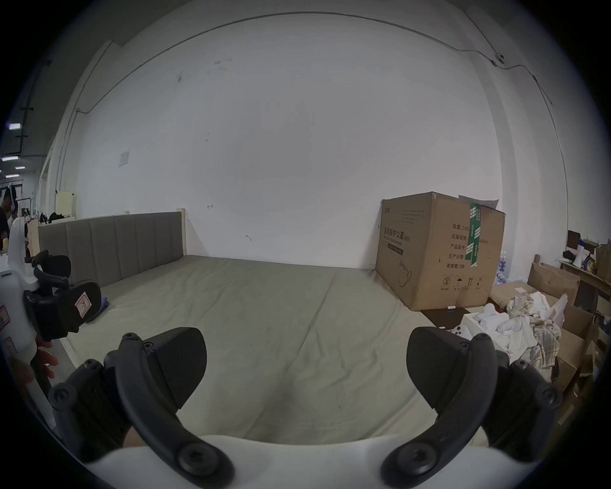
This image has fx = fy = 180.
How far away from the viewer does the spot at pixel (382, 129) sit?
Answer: 107 cm
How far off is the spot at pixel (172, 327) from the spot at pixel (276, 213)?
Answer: 96 cm
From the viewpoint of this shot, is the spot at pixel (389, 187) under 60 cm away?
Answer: no
